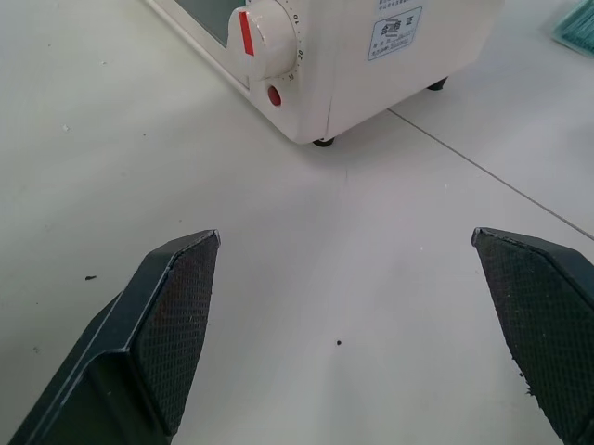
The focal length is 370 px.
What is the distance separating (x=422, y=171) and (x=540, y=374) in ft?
0.643

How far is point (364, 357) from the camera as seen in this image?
0.171 m

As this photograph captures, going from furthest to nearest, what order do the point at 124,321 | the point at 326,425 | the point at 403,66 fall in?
the point at 403,66 → the point at 326,425 → the point at 124,321

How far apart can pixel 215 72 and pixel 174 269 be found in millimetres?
263

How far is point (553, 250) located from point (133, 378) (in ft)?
0.275

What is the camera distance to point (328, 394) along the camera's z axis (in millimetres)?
162

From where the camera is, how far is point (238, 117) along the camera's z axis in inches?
10.74

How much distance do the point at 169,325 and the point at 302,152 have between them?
0.202 meters

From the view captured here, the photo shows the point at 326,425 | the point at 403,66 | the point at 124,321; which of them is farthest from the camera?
the point at 403,66

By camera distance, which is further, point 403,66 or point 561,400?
point 403,66

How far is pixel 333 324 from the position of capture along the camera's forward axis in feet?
0.591

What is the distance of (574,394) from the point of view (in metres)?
0.064

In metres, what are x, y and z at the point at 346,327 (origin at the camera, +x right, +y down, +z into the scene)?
(0.026, 0.052, 0.179)

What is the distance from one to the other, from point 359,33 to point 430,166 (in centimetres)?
10.8

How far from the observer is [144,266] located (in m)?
0.073

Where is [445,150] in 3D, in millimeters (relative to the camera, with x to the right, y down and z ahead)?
(112, -52, 268)

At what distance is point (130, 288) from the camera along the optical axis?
0.220 feet

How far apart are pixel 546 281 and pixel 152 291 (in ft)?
0.248

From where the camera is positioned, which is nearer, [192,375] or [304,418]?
[192,375]

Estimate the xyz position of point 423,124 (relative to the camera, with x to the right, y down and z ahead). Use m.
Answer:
(0.101, -0.075, 0.283)

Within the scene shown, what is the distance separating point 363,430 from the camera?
0.153 metres

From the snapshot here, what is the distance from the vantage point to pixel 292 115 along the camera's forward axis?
219mm

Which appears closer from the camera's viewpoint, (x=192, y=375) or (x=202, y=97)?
(x=192, y=375)
